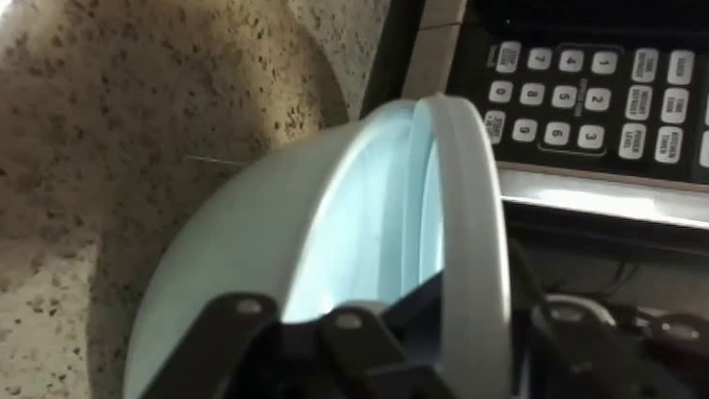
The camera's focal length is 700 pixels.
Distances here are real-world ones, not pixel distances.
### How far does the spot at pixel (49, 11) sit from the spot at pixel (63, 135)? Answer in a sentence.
A string stretched from the spot at pixel (63, 135) to the spot at pixel (49, 11) would measure 3.2 cm.

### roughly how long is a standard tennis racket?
about 27 inches, or around 69 cm.

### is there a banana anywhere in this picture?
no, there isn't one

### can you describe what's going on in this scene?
a pale, rounded bowl-like container with a light bluish inside sits near black gripper fingers, over a speckled countertop. next to it is a dark appliance with a keypad of light-colored buttons, which looks like a microwave. the view seems to be turned on its side.

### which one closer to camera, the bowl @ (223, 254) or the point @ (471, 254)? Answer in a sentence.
For the bowl @ (223, 254) versus the point @ (471, 254), closer to the camera is the point @ (471, 254).

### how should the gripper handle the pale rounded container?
grip it gently but firmly by the rim and keep it steady so it doesn't slip or knock into the appliance.

